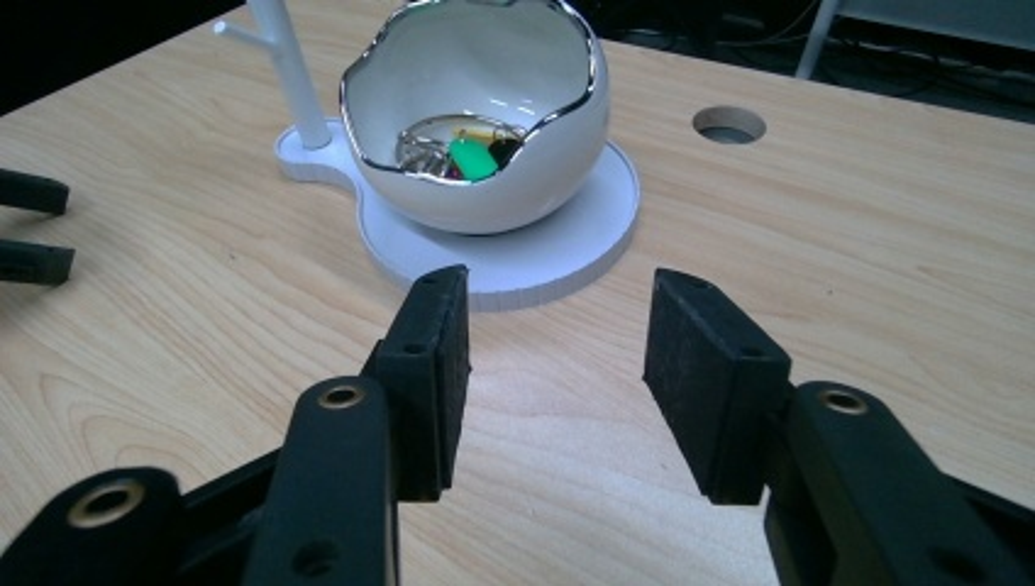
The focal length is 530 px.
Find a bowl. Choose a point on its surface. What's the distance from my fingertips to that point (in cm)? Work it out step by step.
Where the fingertips would meet: pixel (558, 323), depth ≈ 11.2 cm
Bowl: pixel (477, 96), depth ≈ 32.4 cm
Forward = object depth − fingertip depth = 32.4 − 11.2 = 21.2 cm
Right of the fingertips ≈ -3.3 cm
Down from the fingertips ≈ -12.7 cm
Straight-line distance = √(forward² + right² + down²) = √(21.2² + (-3.3)² + (-12.7)²) = 24.9 cm
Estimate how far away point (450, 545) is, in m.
0.202
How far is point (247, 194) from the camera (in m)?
0.360
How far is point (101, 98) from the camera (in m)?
0.470
